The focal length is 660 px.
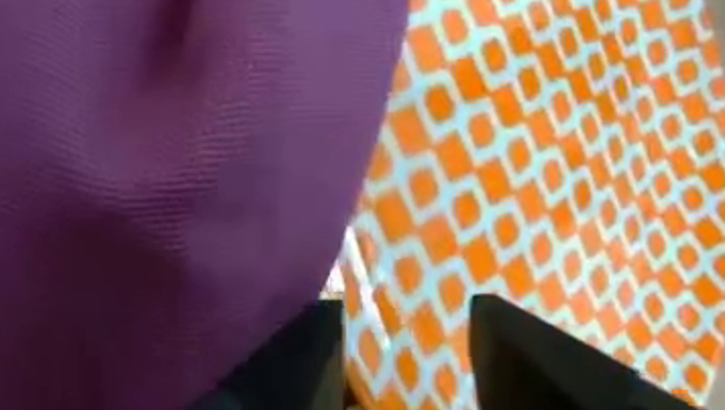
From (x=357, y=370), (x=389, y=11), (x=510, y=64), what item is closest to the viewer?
(x=389, y=11)

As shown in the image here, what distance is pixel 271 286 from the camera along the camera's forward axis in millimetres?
97

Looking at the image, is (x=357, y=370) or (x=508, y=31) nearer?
(x=357, y=370)

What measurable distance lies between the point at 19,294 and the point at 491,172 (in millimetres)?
127

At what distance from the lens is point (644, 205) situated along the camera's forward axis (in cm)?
22.9

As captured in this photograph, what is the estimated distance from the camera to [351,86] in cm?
10.6

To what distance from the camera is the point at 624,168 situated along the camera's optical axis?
0.223m

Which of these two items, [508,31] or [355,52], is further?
[508,31]

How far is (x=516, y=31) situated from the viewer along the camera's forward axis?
0.643 ft

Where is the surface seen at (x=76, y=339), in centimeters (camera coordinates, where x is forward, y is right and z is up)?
(9.6, -4.2, -2.0)

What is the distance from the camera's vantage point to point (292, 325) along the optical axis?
89 mm

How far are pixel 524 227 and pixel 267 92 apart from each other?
0.116 m

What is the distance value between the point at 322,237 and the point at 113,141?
0.111 feet

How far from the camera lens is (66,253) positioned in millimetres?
94

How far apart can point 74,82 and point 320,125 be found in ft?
0.121

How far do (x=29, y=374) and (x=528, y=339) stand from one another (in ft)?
0.240

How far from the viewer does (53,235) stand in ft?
0.306

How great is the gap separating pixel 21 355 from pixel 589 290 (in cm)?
16.7

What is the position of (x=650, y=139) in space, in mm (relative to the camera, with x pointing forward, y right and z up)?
(232, 101, 23)

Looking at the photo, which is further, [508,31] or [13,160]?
[508,31]

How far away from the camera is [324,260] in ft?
0.338

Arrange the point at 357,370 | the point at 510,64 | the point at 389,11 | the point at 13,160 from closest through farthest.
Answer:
1. the point at 13,160
2. the point at 389,11
3. the point at 357,370
4. the point at 510,64

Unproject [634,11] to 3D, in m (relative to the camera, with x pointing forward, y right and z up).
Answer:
(0.230, 0.094, 0.067)
